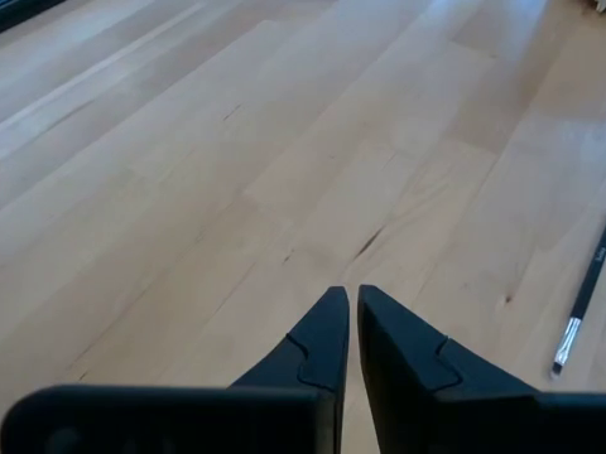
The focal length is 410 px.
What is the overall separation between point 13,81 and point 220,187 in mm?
269

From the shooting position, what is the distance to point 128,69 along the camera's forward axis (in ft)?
1.314

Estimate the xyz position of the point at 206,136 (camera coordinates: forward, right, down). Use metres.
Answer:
(0.337, -0.080, -0.074)

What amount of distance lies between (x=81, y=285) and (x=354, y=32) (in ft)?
1.150

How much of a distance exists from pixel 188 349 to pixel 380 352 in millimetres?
181

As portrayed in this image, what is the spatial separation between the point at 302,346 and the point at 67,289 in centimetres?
24.1

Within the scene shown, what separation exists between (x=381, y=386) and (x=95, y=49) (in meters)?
0.472

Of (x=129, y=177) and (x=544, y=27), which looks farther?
(x=544, y=27)

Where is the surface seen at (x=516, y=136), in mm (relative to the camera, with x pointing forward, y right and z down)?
(324, 169, -71)

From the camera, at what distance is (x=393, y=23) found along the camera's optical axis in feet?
1.418

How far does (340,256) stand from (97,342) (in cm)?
15.4

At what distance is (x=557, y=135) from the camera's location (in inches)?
12.71

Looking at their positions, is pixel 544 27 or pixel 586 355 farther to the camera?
pixel 544 27

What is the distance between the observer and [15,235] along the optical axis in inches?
11.21

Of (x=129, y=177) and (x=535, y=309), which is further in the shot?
(x=129, y=177)

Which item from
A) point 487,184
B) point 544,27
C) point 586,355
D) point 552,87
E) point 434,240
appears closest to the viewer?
point 586,355

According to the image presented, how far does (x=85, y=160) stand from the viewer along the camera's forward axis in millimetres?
327

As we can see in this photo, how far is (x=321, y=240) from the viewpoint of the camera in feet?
0.892

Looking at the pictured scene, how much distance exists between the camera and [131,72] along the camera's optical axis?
0.399 meters

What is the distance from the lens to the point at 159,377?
0.222 meters

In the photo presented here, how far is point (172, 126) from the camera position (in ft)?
1.138

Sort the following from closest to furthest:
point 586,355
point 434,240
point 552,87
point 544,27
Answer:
point 586,355, point 434,240, point 552,87, point 544,27

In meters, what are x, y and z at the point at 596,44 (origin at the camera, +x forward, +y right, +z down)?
(0.395, 0.283, -0.176)
